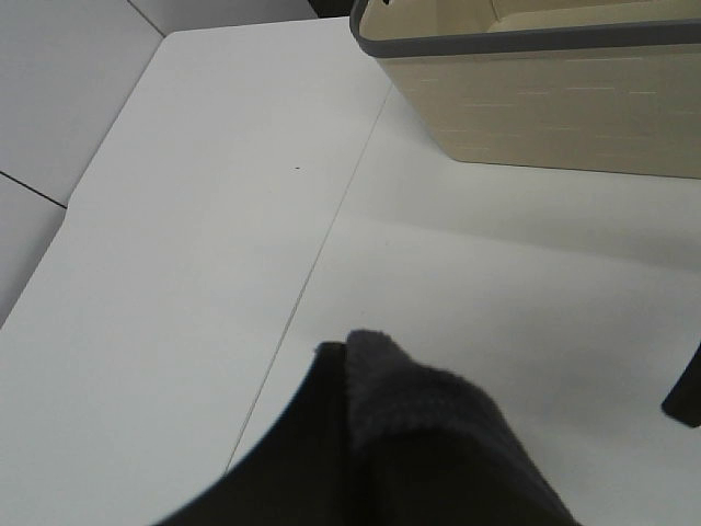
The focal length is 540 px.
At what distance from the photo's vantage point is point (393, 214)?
2.106 feet

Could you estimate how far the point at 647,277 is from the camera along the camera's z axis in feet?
1.567

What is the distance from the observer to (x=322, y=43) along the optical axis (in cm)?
85.1

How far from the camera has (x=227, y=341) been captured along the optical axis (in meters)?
0.680

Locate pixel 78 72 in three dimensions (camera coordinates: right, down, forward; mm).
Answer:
(-485, -298, 980)

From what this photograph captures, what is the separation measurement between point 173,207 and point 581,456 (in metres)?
0.658

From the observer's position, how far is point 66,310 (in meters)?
0.866

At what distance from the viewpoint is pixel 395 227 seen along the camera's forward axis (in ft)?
2.072

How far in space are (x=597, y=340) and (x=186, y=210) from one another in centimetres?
60.0

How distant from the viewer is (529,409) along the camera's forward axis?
47.7 centimetres

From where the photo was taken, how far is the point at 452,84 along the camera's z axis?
47.3 centimetres

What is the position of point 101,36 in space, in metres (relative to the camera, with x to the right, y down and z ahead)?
(-0.454, -0.372, 1.003)

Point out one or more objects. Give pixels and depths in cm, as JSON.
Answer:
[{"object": "beige bin", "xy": [548, 111], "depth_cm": 46.2}]

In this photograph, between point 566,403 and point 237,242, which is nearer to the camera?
point 566,403

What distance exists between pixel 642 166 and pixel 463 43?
0.216 metres

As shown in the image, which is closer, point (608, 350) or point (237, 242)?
point (608, 350)

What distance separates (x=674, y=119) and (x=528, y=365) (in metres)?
0.236

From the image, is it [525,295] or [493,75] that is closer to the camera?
[493,75]
